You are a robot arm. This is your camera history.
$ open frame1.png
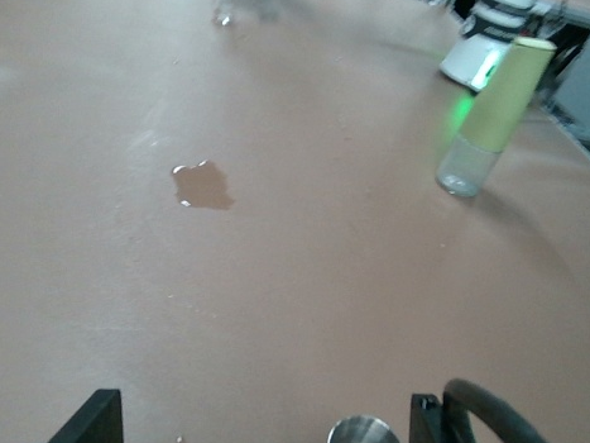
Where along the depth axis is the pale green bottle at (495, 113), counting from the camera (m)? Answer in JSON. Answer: {"result_m": 0.677}
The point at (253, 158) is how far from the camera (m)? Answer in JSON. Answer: {"result_m": 0.699}
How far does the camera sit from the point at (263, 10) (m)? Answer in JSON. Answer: {"result_m": 1.194}
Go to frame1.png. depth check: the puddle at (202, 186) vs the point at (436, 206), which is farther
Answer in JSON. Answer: {"result": "point at (436, 206)"}
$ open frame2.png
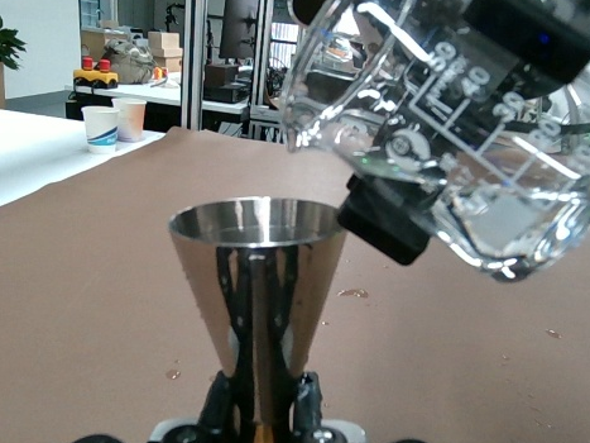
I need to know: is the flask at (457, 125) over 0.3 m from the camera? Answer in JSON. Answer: {"result": false}
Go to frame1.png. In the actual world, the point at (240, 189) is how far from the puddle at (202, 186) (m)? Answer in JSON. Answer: {"result_m": 0.049}
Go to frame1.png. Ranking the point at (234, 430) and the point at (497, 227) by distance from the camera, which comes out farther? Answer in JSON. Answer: {"result": "point at (497, 227)"}
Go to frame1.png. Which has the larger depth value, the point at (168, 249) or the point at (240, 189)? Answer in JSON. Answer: {"result": "point at (240, 189)"}
